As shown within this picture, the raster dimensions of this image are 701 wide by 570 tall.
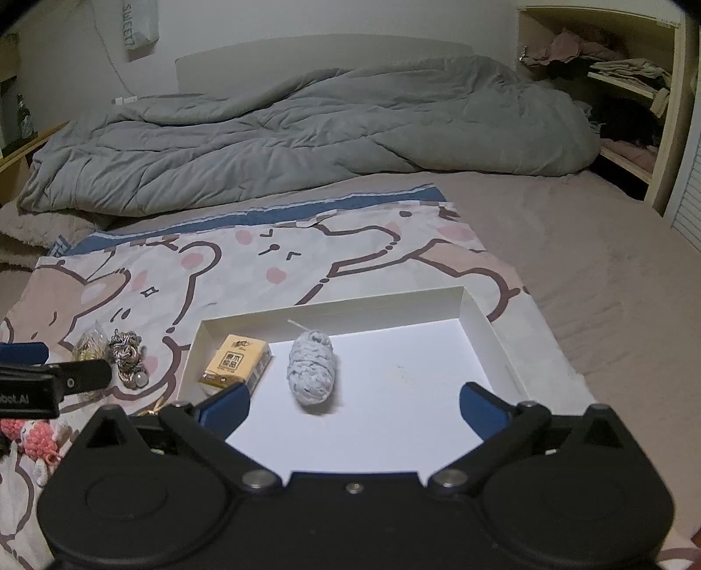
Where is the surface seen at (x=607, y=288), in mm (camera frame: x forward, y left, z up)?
(450, -439, 28)

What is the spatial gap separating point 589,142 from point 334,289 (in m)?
0.985

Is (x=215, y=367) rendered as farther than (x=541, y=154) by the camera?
No

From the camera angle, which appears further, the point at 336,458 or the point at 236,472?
the point at 336,458

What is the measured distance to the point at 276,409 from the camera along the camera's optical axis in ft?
1.036

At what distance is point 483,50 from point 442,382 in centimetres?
141.3

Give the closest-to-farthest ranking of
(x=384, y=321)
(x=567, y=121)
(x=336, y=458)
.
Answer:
(x=336, y=458) < (x=384, y=321) < (x=567, y=121)

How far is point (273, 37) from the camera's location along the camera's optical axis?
87.4 centimetres

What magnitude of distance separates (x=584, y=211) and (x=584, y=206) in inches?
1.35

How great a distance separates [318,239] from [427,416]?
357 millimetres

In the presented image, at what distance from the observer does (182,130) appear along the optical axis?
78.0 cm

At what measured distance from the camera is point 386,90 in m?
0.878

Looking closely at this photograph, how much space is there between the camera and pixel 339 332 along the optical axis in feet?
1.272

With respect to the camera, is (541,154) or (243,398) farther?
(541,154)

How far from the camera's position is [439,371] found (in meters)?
0.344

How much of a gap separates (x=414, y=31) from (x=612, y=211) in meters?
0.985

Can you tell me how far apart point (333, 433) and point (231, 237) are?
16.42 inches

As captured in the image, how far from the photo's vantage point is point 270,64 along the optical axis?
94.2cm

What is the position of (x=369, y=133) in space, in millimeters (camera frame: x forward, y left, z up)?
(745, -30, 434)

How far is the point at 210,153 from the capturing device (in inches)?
28.31

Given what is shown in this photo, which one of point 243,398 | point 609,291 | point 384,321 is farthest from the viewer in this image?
point 609,291

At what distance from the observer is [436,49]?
0.985 m

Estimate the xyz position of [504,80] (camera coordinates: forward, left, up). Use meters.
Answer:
(0.900, -0.538, 0.822)
